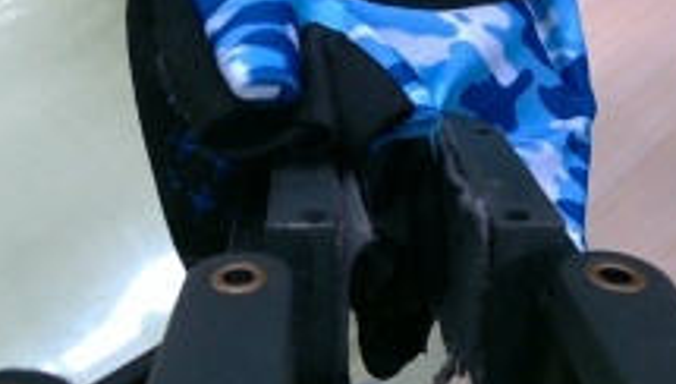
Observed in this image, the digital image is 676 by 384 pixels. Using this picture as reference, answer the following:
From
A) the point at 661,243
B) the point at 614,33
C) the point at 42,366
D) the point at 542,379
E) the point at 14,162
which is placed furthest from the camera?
the point at 614,33

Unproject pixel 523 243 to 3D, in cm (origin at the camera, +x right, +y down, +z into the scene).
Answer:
(1.9, 0.5, 7.1)

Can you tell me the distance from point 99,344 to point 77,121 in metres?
0.091

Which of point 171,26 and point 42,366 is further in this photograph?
point 42,366

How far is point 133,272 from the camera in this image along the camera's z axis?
0.806 ft

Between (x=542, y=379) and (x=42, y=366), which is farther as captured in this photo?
(x=42, y=366)

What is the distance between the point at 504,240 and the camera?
0.071 metres

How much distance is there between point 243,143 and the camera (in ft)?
0.273

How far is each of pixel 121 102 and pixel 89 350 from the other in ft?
0.334

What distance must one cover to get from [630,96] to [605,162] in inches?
2.02

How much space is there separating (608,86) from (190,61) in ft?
1.030

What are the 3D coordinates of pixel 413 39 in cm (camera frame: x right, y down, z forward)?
(1.1, -2.2, 9.7)

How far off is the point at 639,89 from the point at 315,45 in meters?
0.312

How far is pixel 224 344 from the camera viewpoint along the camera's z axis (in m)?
0.059

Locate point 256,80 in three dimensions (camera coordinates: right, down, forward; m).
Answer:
(-0.010, -0.013, 0.080)

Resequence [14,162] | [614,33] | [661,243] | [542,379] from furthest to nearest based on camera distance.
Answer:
[614,33], [661,243], [14,162], [542,379]

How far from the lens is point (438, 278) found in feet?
0.291

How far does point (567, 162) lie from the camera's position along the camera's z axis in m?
0.124

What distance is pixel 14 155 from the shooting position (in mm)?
256

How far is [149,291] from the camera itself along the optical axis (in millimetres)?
244

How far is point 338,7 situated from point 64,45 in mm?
226

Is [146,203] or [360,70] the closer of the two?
[360,70]

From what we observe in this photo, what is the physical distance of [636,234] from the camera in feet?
1.009
